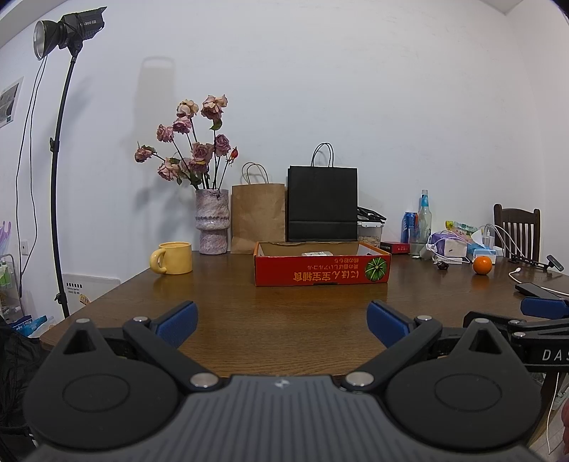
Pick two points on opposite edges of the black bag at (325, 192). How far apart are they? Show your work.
Physical size ≈ 25.7 cm
Edge pixels: (287, 192), (357, 192)
Apparent size = 357 − 287 = 70 px
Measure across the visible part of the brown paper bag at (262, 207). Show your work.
Physical size ≈ 20.8 cm
Edge pixels: (232, 207), (285, 208)
Apparent size = √((285 − 232)² + (208 − 207)²) = 53 px
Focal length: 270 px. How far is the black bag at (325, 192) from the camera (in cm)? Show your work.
Depth = focal length × physical size ÷ apparent size = 270 × 25.7 ÷ 70 = 99.1 cm
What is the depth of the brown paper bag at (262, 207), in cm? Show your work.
Depth = focal length × physical size ÷ apparent size = 270 × 20.8 ÷ 53 = 106.0 cm
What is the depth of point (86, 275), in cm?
106.9
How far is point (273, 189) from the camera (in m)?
0.992
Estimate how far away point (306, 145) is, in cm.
102.9
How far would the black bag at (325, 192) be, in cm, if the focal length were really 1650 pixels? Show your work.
Depth = focal length × physical size ÷ apparent size = 1650 × 25.7 ÷ 70 = 605.8 cm
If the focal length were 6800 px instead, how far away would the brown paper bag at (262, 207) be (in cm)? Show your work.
Depth = focal length × physical size ÷ apparent size = 6800 × 20.8 ÷ 53 = 2668.7 cm
